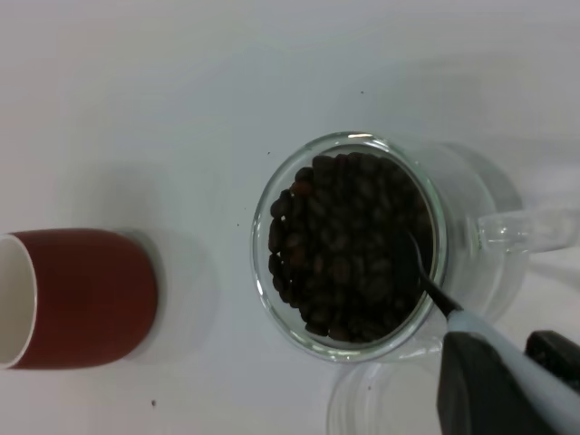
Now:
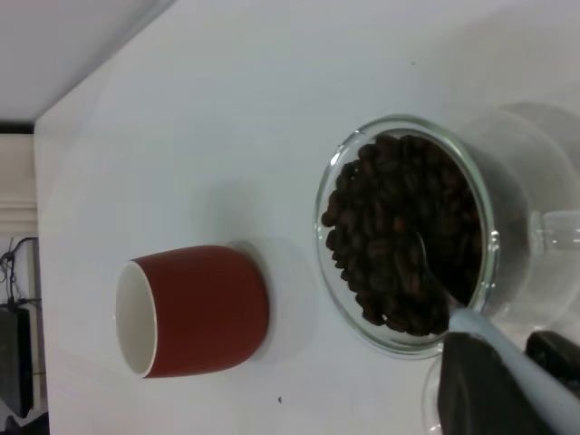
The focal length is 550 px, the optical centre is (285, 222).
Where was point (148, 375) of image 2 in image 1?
[15, 366]
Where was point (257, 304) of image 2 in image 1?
[146, 299]
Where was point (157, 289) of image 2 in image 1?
[41, 270]
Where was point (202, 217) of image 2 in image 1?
[88, 199]
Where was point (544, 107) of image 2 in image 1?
[473, 149]
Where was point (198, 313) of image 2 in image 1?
[84, 301]
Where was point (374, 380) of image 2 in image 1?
[266, 386]
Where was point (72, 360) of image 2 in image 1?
out of view
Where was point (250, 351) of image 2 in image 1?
[129, 347]
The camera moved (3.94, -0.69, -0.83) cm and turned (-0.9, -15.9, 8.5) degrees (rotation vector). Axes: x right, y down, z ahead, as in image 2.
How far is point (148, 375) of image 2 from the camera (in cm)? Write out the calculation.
In image 1: (15, 366)
Lens distortion: small
Without the rotation = (15, 366) rotated by (0.9, 15.9, -8.5) degrees = (207, 369)
Disparity in x = 207 - 148 = 59 px
Pixels from centre = 207 - 285 = -78 px
Depth = (focal length × move right - pixels from centre × move ahead) / disparity = (550 × 3.94 - (-78) × (-0.83)) / 59 = (2167 - 64.74) / 59 = 2102.26 / 59 = 35.6 cm
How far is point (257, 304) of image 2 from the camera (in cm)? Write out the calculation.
In image 1: (146, 299)
Lens distortion: small
Without the rotation = (146, 299) rotated by (0.9, 15.9, -8.5) degrees = (313, 296)
Disparity in x = 313 - 257 = 56 px
Pixels from centre = 313 - 285 = 28 px
Depth = (focal length × move right - pixels from centre × move ahead) / disparity = (550 × 3.94 - 28 × (-0.83)) / 56 = (2167 - (-23.24)) / 56 = 2190.24 / 56 = 39.1 cm
